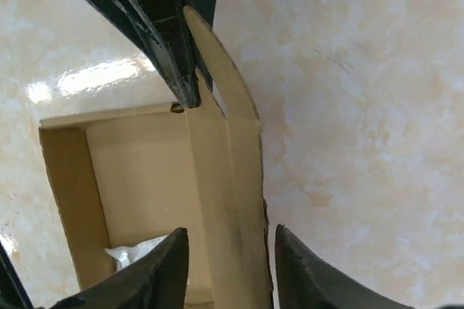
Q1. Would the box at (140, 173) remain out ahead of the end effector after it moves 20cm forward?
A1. No

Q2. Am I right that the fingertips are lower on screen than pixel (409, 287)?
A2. No

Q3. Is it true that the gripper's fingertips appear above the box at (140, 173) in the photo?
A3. No

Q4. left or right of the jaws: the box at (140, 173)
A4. Left

